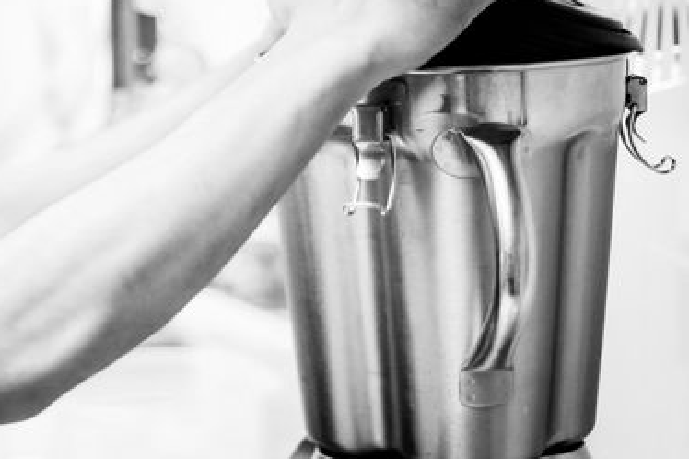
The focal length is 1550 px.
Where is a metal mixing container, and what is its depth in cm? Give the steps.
Pixel: (459, 262)
Endpoints: (393, 458), (537, 63)
Size in the image = sqrt((537 - 393)^2 + (458 - 63)^2) = 420 px
Real size: about 24.2 cm
Depth = focal length * real size / size in the image = 1550 * 24.2 / 420 = 89.3 cm
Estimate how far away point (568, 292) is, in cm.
90.7
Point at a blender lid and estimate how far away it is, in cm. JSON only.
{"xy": [513, 23], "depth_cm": 85.7}
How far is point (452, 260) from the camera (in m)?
0.88
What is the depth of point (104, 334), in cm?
78.9
